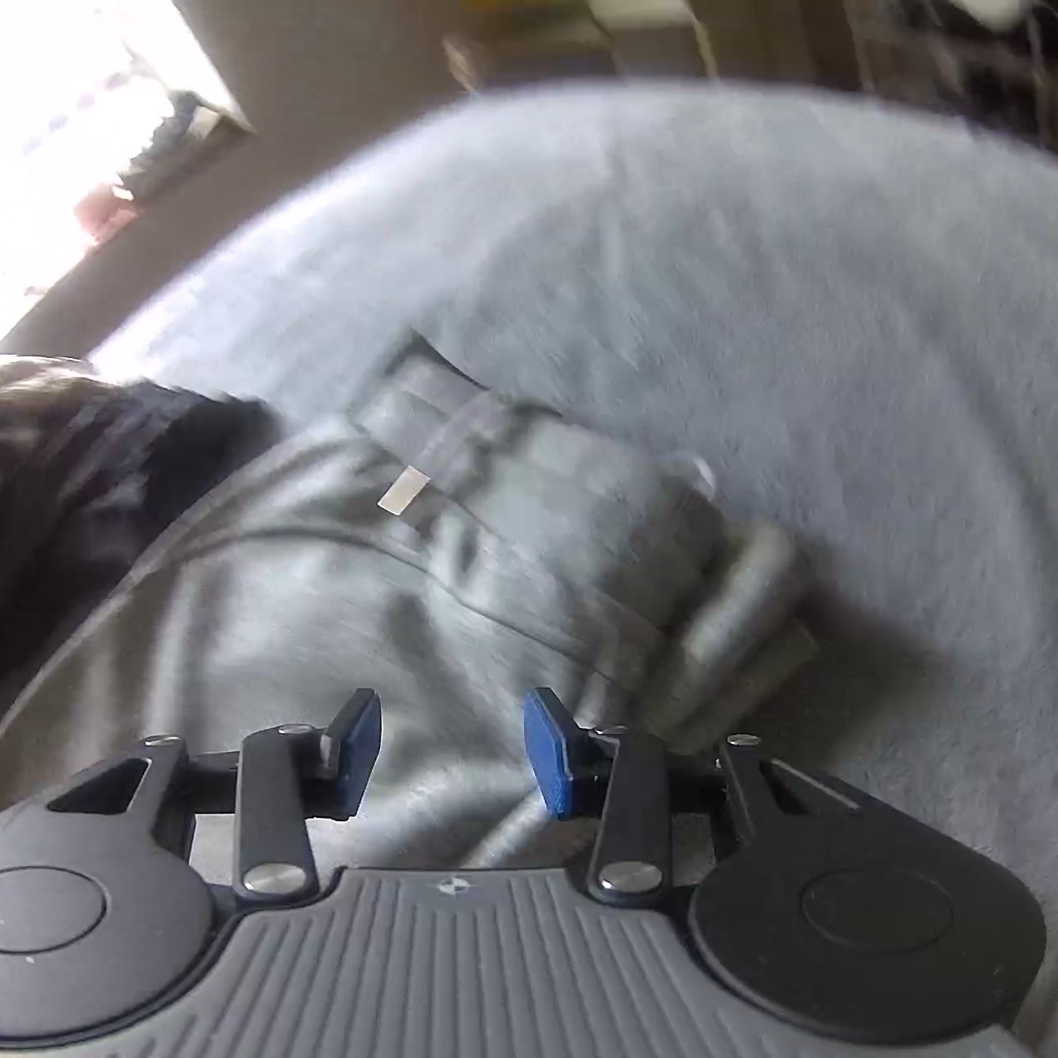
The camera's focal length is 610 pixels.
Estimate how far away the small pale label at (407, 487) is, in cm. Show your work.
Real size ≈ 2.0 cm
Edge pixels: (387, 511), (421, 471)
Size in pixels = √((421 − 387)² + (511 − 471)²) = 52 px
Depth = focal length × real size / size in pixels = 610 × 2.0 / 52 = 23.5 cm
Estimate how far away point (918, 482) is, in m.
0.173
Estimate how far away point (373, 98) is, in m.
1.282
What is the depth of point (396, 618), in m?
0.209
